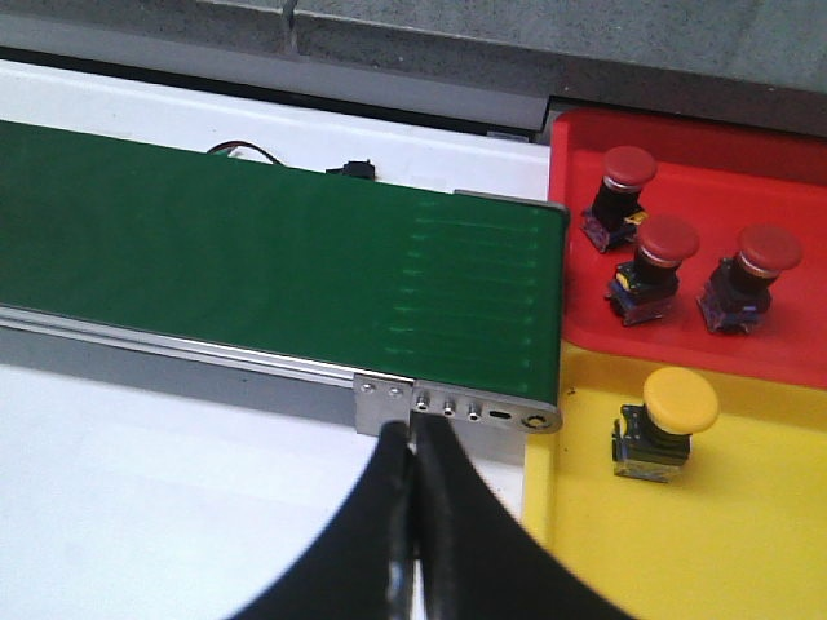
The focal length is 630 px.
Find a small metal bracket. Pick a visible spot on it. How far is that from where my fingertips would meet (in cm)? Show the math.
Where the fingertips would meet: pixel (425, 469), depth: about 11.7 cm
Small metal bracket: pixel (383, 397), depth: about 35.6 cm
Forward = object depth - fingertip depth = 35.6 - 11.7 = 23.9 cm
Right of the fingertips: about -1.8 cm
Down from the fingertips: about 2.5 cm
Total distance = sqrt(forward^2 + right^2 + down^2) = sqrt(23.9^2 + (-1.8)^2 + 2.5^2) = 24.1 cm
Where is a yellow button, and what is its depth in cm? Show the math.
Location: (681, 401)
Edge pixels: (644, 401), (717, 401)
Apparent size = 717 - 644 = 73 px
Physical size: about 3.7 cm
Distance = focal length * physical size / apparent size = 630 * 3.7 / 73 = 31.9 cm
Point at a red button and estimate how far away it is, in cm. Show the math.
Location: (629, 167)
Edge pixels: (604, 166), (655, 166)
Apparent size = 655 - 604 = 51 px
Physical size: about 3.5 cm
Distance = focal length * physical size / apparent size = 630 * 3.5 / 51 = 43.2 cm
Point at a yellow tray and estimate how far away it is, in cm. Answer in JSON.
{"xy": [725, 541], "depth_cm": 36.4}
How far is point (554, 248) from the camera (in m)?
0.41
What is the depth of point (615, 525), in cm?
36.7
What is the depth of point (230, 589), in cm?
33.9
